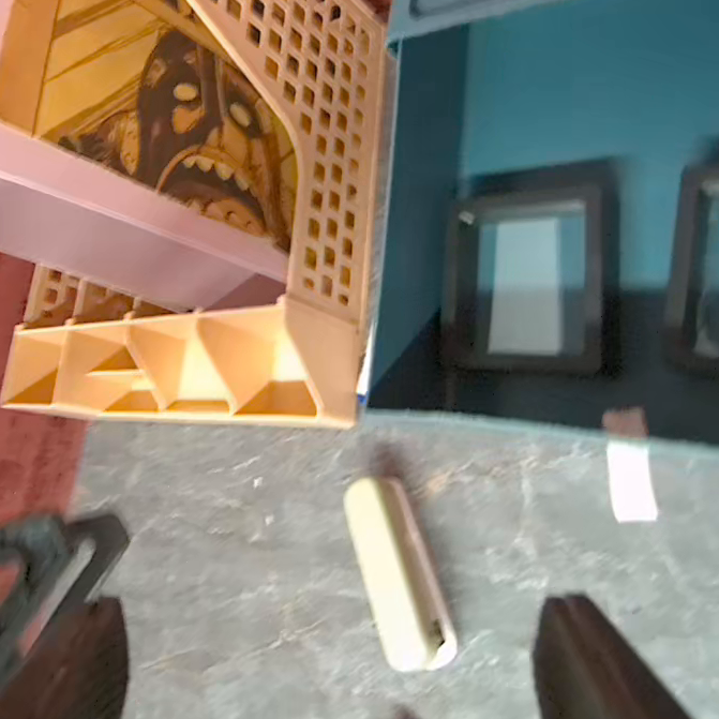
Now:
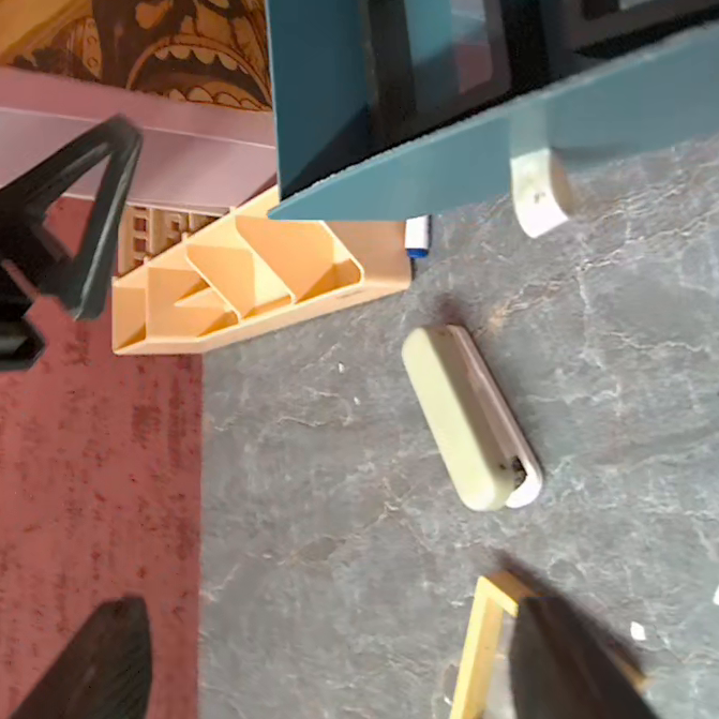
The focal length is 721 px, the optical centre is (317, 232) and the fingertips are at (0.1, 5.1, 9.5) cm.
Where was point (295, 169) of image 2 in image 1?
[385, 379]
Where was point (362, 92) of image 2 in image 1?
[436, 306]
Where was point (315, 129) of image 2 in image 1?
[397, 336]
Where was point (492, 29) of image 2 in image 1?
[583, 309]
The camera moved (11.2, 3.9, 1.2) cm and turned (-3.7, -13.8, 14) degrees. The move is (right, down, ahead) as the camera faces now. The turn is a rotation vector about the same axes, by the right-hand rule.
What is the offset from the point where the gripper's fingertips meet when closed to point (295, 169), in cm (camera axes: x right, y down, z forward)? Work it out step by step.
Match in image 1: (385, 379)
Lens distortion: small
Corrected for the turn = (385, 379) rotated by (3.7, 13.8, -14) degrees = (595, 295)
Shift in x = 595 - 295 = 300 px
Pixels from centre = 595 - 317 = 278 px
Depth = (focal length * move right - pixels from centre * move ahead) / shift = (721 * 11.2 - 278 * 1.2) / 300 = (8075.2 - 333.6) / 300 = 7741.6 / 300 = 25.8 cm
Right of the camera ~ -0.8 cm
Down from the camera ~ -2.1 cm
Offset = (right, down, depth) - fingertips = (-0.8, -2.1, 25.8) - (0.1, 5.1, 9.5) = (-0.9, -7.2, 16.3) cm
If I closed now, would that point be between the fingertips? no
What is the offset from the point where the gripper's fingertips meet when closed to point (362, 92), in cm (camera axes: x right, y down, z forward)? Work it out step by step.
Match in image 1: (436, 306)
Lens distortion: small
Corrected for the turn = (436, 306) rotated by (3.7, 13.8, -14) degrees = (633, 208)
Shift in x = 633 - 362 = 271 px
Pixels from centre = 633 - 317 = 316 px
Depth = (focal length * move right - pixels from centre * move ahead) / shift = (721 * 11.2 - 316 * 1.2) / 271 = (8075.2 - 379.2) / 271 = 7696 / 271 = 28.4 cm
Right of the camera ~ 1.8 cm
Down from the camera ~ -5.1 cm
Offset = (right, down, depth) - fingertips = (1.8, -5.1, 28.4) - (0.1, 5.1, 9.5) = (1.7, -10.2, 18.9) cm
If I closed now, would that point be between the fingertips? no
